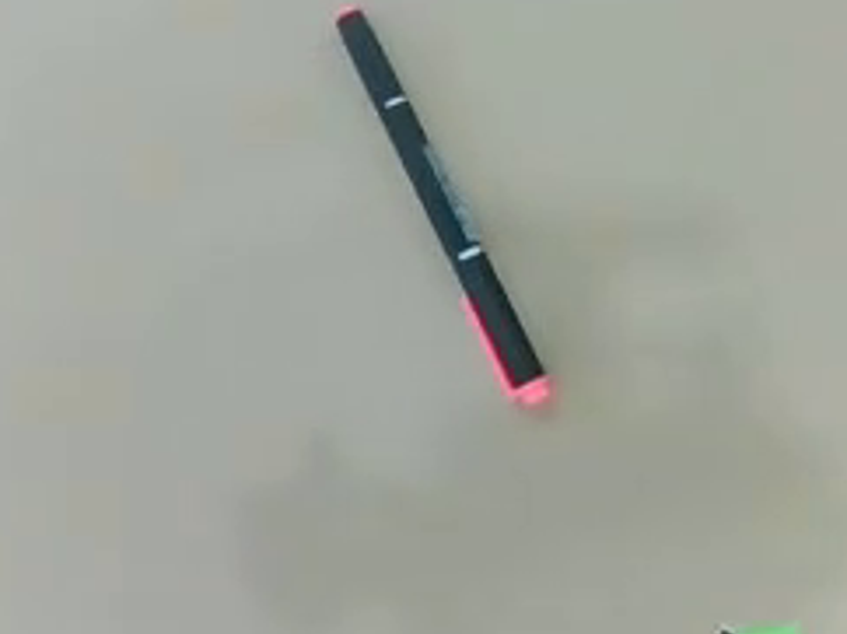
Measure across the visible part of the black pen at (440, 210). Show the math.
Actual size ≈ 13.5 cm
Edge pixels: (341, 11), (537, 403)
Apparent size = √((537 - 341)² + (403 - 11)²) = 438 px
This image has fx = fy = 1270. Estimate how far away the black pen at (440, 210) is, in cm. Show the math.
Depth = focal length · actual size / apparent size = 1270 · 13.5 / 438 = 39.1 cm
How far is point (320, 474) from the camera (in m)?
0.398
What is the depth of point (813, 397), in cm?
36.8
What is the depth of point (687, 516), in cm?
37.5
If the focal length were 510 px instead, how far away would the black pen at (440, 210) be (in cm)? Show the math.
Depth = focal length · actual size / apparent size = 510 · 13.5 / 438 = 15.7 cm
